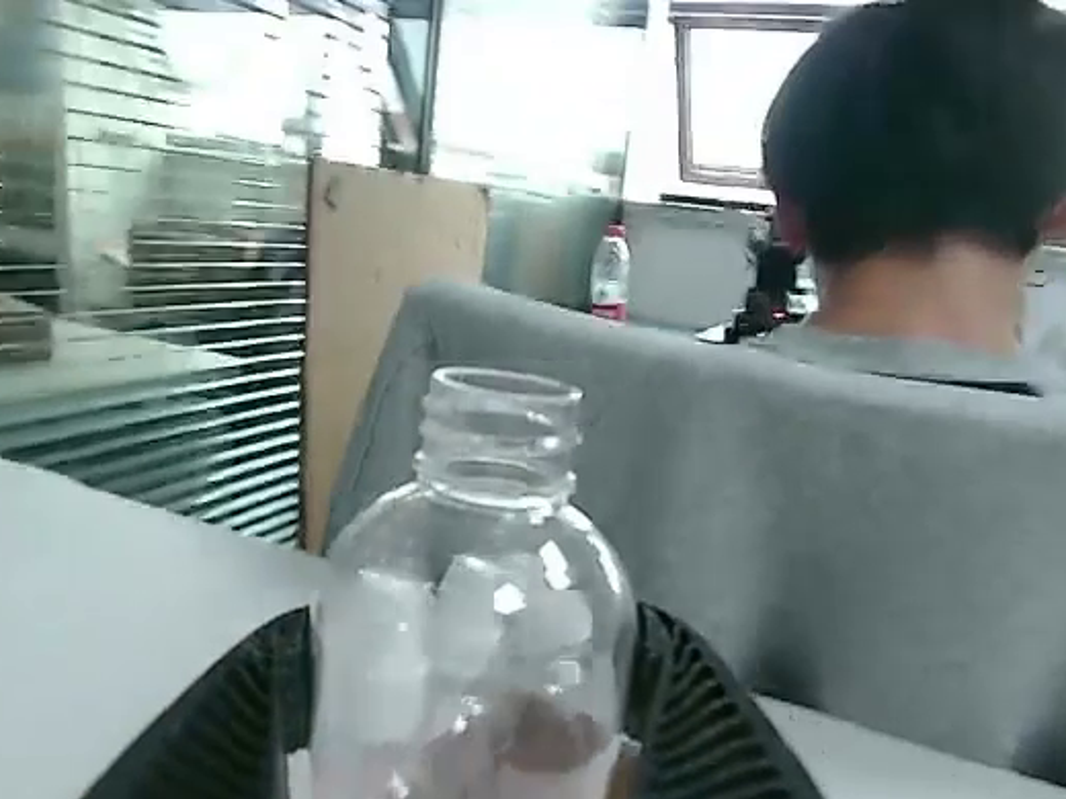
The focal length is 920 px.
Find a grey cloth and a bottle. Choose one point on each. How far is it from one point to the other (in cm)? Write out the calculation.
Grey cloth: pixel (892, 548), depth ≈ 42.4 cm
Bottle: pixel (472, 623), depth ≈ 11.7 cm
Gap in the image plane ≈ 18.9 cm
Depth gap = 42.4 − 11.7 = 30.7 cm
Straight-line distance = √(gap in the image plane² + depth gap²) = √(18.9² + 30.7²) = 36.1 cm
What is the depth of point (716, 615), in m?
0.48
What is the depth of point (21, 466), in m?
0.73
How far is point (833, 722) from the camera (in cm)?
51.0
